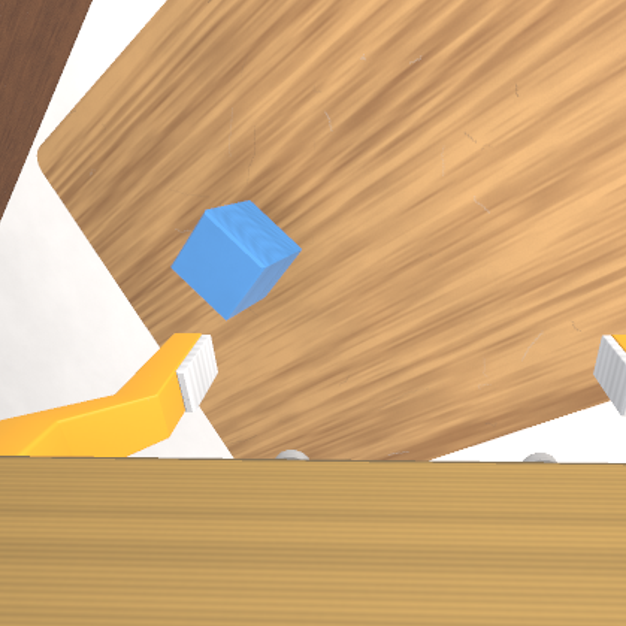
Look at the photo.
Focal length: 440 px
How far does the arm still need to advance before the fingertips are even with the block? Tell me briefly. Roughly 112 millimetres.
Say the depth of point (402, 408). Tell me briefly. Approximately 275 millimetres.
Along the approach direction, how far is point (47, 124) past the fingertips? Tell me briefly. Still 210 millimetres.
